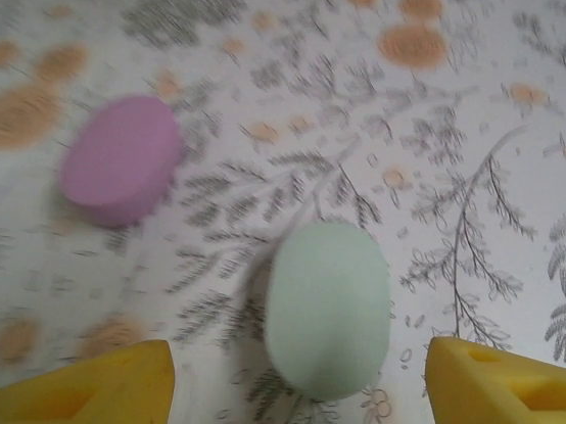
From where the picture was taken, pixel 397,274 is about 160 millimetres away.
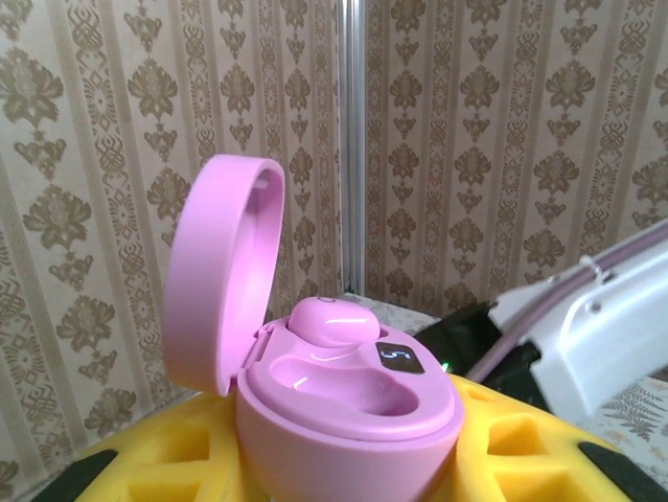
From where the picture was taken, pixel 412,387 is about 69 millimetres away.
